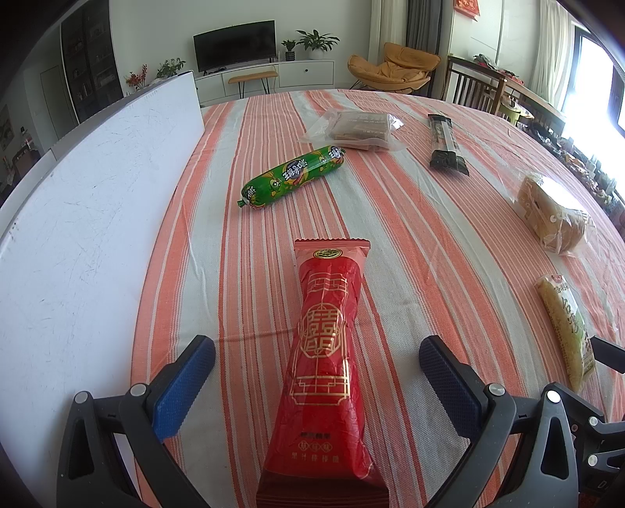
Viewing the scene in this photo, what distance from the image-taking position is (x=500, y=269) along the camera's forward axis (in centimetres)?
13.7

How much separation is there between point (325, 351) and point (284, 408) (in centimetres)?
2.4

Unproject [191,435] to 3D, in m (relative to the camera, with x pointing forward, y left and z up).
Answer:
(0.082, 0.059, -0.079)

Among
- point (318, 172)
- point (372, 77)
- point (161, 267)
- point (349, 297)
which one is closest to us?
point (349, 297)

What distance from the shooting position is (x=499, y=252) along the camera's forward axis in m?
0.147

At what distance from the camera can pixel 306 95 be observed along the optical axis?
0.377m

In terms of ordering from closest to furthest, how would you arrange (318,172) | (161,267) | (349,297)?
(349,297)
(161,267)
(318,172)

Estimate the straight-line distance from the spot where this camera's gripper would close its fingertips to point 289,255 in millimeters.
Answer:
47

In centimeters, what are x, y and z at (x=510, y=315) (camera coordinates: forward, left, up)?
(11.6, -12.6, -3.1)

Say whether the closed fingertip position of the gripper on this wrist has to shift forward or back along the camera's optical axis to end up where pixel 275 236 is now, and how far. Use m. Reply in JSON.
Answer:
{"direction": "forward", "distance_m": 0.024}

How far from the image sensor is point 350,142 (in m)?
0.217

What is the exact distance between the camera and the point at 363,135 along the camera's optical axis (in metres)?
0.213

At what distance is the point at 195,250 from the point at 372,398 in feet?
0.457

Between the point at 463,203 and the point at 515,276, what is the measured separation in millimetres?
80

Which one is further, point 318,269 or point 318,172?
point 318,172

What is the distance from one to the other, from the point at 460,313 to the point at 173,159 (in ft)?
0.872

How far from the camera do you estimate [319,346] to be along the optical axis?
0.080 m

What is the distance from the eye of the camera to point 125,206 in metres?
0.112

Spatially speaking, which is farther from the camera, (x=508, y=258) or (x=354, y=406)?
(x=508, y=258)

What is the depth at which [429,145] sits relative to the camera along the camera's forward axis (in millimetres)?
249

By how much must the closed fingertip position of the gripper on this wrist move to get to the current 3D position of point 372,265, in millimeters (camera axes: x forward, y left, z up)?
(9, -34, 37)

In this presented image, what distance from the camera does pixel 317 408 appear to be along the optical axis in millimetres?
65

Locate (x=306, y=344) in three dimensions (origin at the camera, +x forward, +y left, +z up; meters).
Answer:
(0.082, 0.003, -0.027)

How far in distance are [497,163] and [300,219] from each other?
0.298 metres

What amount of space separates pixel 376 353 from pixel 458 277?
0.075 m

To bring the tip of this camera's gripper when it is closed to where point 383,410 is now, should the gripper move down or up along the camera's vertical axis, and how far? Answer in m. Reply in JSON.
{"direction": "down", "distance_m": 0.030}

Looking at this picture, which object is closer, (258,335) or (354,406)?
(354,406)
